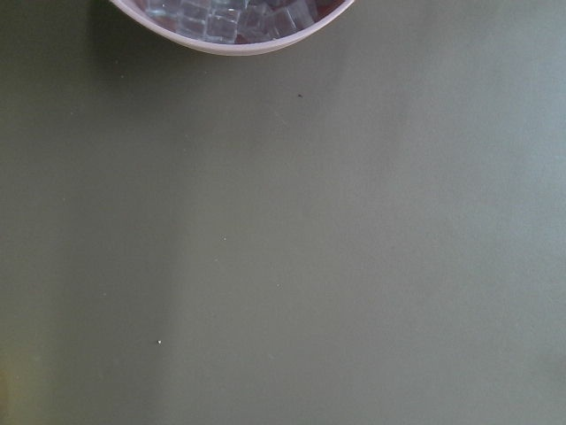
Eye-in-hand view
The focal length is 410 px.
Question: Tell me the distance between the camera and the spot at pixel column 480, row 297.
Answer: 366 mm

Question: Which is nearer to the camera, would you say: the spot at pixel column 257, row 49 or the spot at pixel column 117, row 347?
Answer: the spot at pixel column 257, row 49

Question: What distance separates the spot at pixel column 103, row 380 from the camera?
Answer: 343 mm

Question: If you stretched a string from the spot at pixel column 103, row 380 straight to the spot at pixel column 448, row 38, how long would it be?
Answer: 409 mm

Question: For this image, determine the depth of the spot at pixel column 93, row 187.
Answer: 329 mm

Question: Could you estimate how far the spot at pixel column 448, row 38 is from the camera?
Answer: 345 mm

